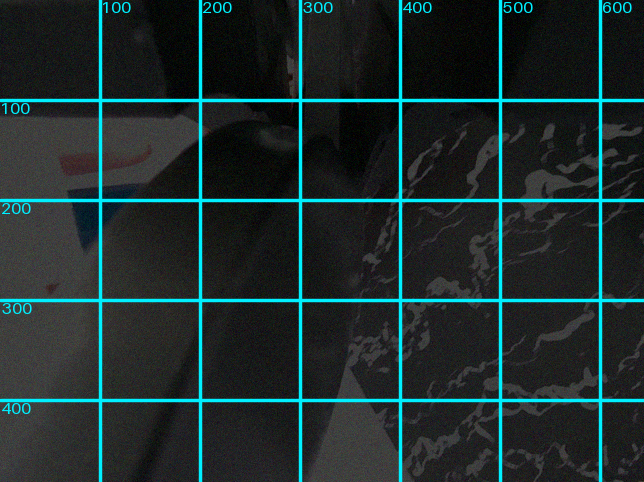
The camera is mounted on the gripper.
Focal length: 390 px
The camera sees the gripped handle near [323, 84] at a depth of ten centimetres.
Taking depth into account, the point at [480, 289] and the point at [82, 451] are thirty-seven centimetres apart.
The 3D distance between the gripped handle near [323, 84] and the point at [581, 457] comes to thirty-eight centimetres.
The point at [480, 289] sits thirty-seven centimetres from the camera.
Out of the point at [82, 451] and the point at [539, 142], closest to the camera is the point at [82, 451].
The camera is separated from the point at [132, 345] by four centimetres.
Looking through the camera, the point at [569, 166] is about twenty-eight centimetres away.
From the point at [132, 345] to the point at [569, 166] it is thirty-one centimetres.
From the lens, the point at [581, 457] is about thirty-two centimetres away.
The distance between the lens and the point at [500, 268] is thirty-four centimetres.
